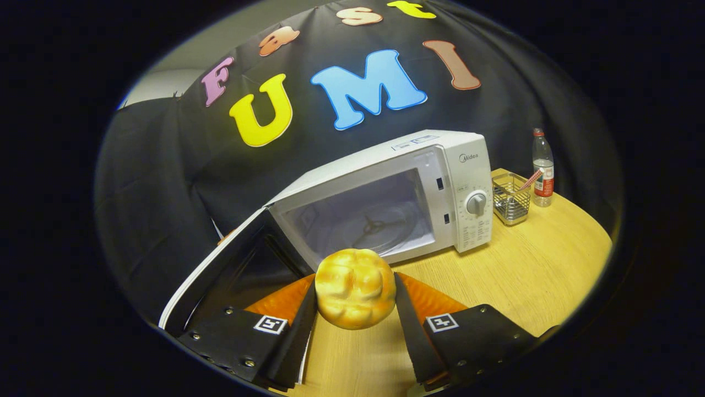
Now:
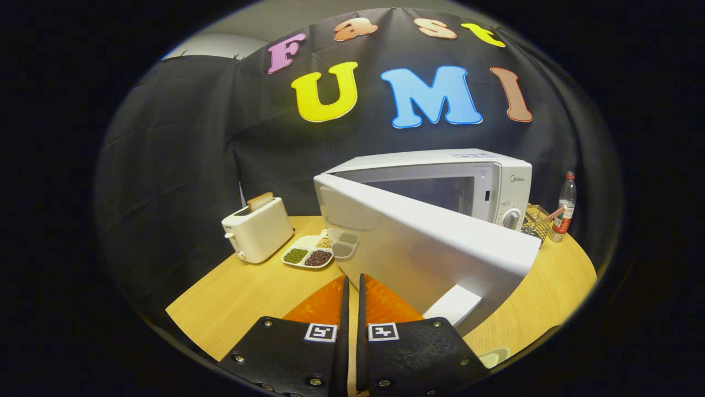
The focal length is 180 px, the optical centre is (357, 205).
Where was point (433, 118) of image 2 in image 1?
[374, 110]
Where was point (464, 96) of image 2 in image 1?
[401, 78]
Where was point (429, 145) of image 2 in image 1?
[378, 138]
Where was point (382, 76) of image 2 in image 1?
[312, 80]
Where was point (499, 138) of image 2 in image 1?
[450, 111]
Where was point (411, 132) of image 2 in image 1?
[355, 130]
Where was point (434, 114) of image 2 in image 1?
[374, 106]
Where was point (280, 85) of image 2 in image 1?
[219, 116]
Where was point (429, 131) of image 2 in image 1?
[374, 124]
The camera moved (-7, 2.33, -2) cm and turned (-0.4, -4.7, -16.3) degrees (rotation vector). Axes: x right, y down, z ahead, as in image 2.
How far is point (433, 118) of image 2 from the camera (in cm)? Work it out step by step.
In image 1: (374, 110)
Lens distortion: too large to triangulate
Depth by eye ≈ 52.0 cm
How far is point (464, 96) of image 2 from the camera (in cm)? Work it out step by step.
In image 1: (401, 78)
Lens distortion: too large to triangulate
Depth by eye ≈ 43.8 cm
